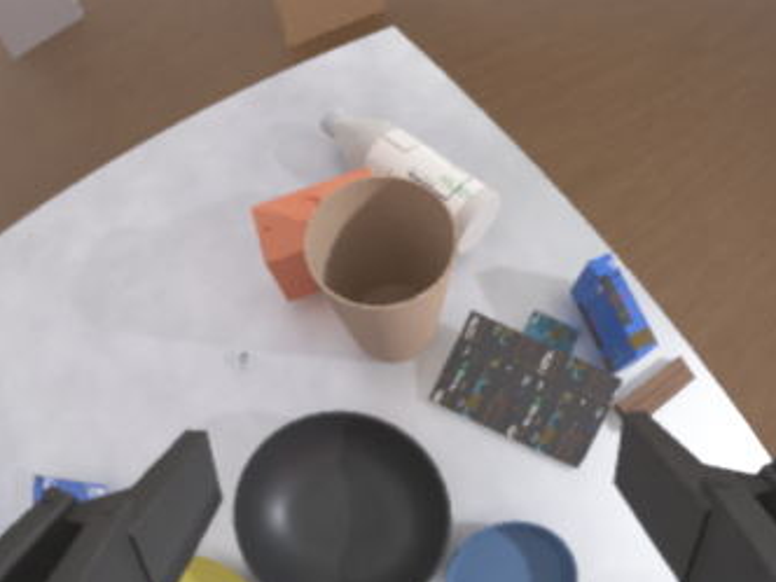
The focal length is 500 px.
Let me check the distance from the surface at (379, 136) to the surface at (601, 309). 25.4 centimeters.
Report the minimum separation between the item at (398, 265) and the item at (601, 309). 12.3 centimeters.
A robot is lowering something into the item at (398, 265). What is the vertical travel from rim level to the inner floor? 14.7 centimeters.
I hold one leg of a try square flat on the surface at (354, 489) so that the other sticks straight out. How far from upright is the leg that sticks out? 0 degrees.
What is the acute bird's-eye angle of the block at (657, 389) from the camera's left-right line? 28 degrees.
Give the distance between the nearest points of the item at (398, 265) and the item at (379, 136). 4.1 centimeters.
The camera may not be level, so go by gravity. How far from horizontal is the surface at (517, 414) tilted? 19 degrees.
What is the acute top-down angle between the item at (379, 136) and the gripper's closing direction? 44 degrees.
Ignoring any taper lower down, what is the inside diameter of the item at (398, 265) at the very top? 9.2 centimeters.
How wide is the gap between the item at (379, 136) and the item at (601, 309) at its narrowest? 9.8 centimeters.
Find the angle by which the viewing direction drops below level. 66 degrees.
